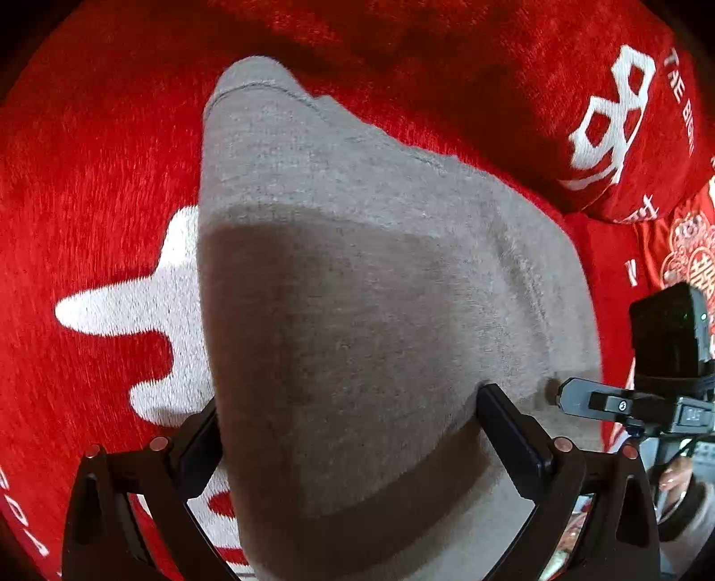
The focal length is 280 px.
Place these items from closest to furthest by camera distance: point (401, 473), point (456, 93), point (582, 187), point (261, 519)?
point (261, 519), point (401, 473), point (456, 93), point (582, 187)

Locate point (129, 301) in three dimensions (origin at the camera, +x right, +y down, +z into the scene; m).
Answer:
(-0.113, -0.001, 0.102)

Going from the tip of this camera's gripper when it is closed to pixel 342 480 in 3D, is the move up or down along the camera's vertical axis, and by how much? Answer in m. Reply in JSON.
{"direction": "down", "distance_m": 0.023}

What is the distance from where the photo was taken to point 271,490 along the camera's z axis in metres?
0.068

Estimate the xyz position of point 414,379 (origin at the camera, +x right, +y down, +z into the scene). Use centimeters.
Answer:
(2.0, 2.8, 9.7)

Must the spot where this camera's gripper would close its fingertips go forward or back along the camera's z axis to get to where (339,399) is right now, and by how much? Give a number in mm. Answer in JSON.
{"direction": "back", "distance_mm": 47}

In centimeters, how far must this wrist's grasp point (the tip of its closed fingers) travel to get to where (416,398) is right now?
4.1

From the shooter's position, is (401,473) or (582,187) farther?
(582,187)

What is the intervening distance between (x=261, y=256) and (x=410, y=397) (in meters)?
0.070

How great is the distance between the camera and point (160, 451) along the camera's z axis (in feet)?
0.198

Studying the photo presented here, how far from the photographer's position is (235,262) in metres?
0.075

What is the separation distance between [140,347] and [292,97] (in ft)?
0.427

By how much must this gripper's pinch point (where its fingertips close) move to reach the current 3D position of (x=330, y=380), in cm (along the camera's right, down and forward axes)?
(-0.8, -1.1, -4.8)

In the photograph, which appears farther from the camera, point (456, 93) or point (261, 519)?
point (456, 93)

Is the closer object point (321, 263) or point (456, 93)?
point (321, 263)

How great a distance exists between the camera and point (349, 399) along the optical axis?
8.5 centimetres

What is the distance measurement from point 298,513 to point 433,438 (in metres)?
0.058

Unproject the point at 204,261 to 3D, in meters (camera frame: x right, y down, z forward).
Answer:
(-0.048, -0.013, 0.076)

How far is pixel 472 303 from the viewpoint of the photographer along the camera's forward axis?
4.73 inches

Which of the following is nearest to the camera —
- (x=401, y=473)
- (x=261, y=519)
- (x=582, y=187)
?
(x=261, y=519)

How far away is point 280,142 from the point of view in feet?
0.273

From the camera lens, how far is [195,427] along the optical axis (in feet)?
0.254

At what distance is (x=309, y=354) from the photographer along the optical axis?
0.081 m

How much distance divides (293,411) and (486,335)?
0.094 metres

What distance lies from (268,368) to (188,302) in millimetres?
70

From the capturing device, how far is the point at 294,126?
0.086 meters

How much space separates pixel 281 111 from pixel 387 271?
0.075 metres
